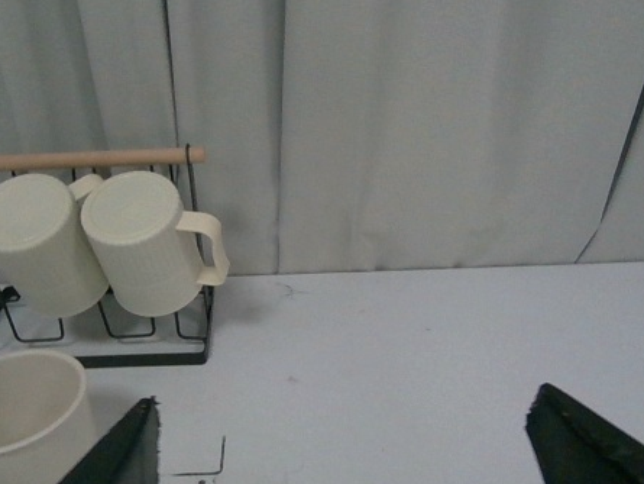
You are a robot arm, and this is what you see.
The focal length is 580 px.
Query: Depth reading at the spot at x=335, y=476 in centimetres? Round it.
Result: The z-distance from the camera to the spot at x=335, y=476 is 40 cm.
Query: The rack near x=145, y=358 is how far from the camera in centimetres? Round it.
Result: From the lens, the rack near x=145, y=358 is about 49 cm away.
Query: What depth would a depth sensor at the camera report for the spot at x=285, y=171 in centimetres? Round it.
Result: The spot at x=285, y=171 sits 56 cm from the camera.
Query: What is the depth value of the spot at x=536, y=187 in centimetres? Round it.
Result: Relative to the camera, the spot at x=536, y=187 sits at a depth of 60 cm.
